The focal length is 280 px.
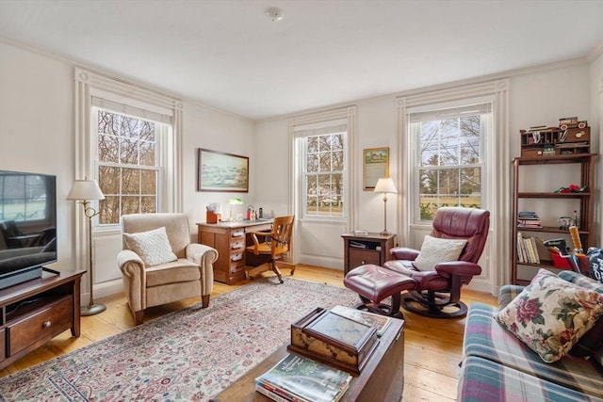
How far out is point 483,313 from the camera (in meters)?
1.75

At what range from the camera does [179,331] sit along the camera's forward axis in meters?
2.35

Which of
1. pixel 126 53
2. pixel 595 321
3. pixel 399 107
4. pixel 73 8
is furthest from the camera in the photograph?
pixel 399 107

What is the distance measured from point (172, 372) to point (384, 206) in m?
2.93

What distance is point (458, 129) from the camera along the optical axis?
3506 mm

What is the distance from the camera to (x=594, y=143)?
8.93ft

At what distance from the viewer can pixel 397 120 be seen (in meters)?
3.74

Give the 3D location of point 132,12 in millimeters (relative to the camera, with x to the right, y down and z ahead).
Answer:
(-1219, -1358, 2051)

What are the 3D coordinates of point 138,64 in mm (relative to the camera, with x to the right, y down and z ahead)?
(-1631, -1371, 2855)

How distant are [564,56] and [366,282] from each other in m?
2.91

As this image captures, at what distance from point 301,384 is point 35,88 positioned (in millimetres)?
3334

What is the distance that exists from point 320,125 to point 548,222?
302cm

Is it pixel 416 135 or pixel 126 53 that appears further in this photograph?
pixel 416 135

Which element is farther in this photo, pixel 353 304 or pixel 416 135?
pixel 416 135

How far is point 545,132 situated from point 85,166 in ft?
15.1

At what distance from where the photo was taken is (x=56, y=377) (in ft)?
5.81

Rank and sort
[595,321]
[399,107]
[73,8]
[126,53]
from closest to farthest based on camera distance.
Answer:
[595,321], [73,8], [126,53], [399,107]

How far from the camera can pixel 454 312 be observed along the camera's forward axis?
2.75 m

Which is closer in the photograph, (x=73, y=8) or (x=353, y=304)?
(x=73, y=8)

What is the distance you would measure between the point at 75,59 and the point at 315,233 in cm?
353

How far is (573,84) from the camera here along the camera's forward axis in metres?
2.85

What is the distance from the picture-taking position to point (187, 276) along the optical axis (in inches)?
108

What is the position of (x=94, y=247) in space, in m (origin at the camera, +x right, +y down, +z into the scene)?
(-2.19, 0.49, 3.02)
